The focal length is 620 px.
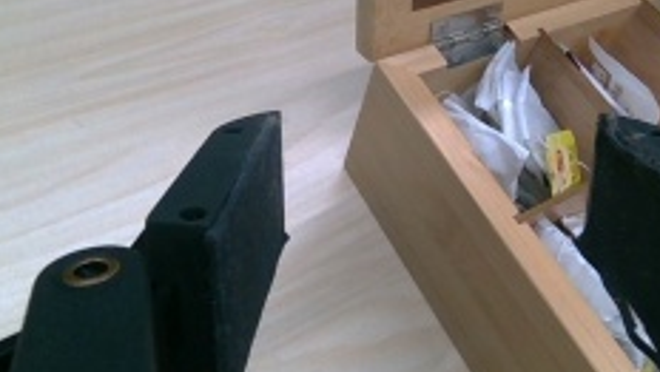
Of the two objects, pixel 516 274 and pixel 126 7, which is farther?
pixel 126 7

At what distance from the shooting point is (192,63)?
31.4 centimetres

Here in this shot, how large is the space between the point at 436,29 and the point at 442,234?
81mm

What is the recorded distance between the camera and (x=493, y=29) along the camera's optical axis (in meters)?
0.254

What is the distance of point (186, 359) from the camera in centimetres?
8.2

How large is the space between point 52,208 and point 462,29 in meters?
0.183

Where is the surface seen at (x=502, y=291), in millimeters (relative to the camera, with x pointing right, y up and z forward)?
(59, -36, 210)

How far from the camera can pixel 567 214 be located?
0.227 metres

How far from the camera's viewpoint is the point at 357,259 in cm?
27.1

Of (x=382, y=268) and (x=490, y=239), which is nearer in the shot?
(x=490, y=239)

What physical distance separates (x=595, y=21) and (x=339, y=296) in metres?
0.170

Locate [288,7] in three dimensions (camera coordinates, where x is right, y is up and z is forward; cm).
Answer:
(-2.3, 10.2, 34.6)

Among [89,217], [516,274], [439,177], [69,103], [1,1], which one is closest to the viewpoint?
[516,274]

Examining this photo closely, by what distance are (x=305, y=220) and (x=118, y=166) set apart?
85 millimetres

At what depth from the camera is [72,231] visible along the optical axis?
0.854 feet

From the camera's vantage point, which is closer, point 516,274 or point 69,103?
point 516,274

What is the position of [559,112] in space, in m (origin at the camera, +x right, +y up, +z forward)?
(0.099, 0.032, 0.256)

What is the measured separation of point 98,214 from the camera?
26.6cm

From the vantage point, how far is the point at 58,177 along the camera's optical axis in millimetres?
272

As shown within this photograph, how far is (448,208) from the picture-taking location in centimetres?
22.2

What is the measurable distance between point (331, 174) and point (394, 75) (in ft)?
0.246

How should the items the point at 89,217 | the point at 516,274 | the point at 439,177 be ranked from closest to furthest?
the point at 516,274
the point at 439,177
the point at 89,217

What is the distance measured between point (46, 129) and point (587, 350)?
23.7cm
